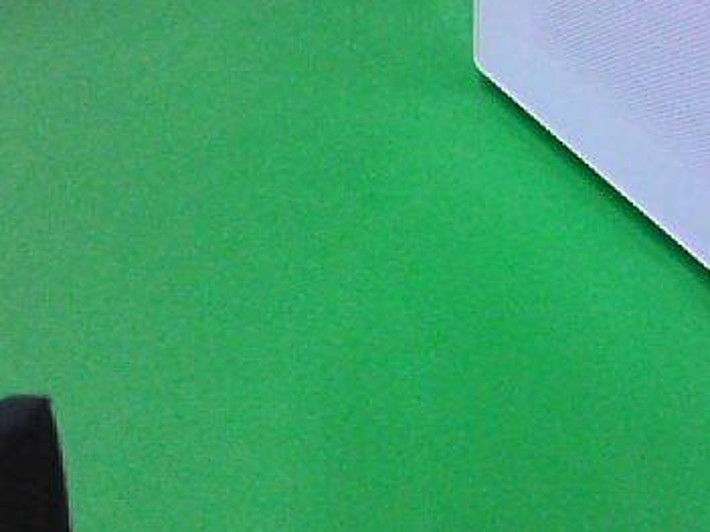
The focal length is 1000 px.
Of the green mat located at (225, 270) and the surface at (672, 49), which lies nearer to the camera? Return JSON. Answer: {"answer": "surface at (672, 49)"}
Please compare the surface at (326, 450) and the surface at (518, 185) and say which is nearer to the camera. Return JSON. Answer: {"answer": "surface at (326, 450)"}
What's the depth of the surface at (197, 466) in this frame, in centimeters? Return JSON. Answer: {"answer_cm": 40.0}
